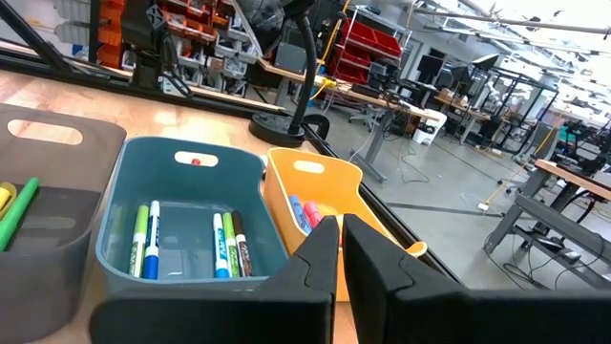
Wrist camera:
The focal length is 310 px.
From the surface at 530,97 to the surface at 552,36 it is 92 cm.
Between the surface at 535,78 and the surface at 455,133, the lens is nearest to the surface at 535,78.
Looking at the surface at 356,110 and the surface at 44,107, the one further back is the surface at 356,110.
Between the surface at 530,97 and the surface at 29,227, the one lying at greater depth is the surface at 530,97.
